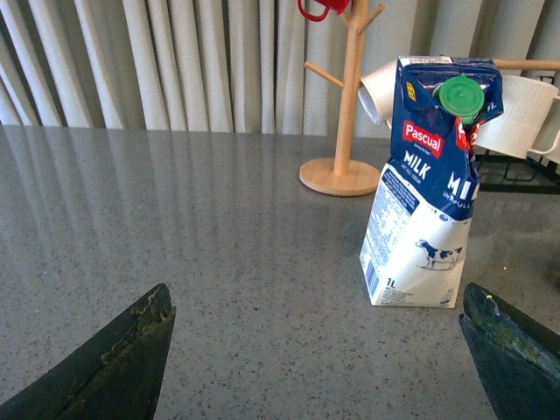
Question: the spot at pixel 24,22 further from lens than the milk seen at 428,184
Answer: Yes

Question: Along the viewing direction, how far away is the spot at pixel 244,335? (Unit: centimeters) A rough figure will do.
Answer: 27 cm

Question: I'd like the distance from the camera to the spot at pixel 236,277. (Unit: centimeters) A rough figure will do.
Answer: 33 cm

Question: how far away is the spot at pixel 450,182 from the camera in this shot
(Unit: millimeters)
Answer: 230 mm

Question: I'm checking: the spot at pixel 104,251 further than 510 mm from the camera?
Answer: No

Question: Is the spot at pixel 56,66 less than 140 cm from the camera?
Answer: Yes

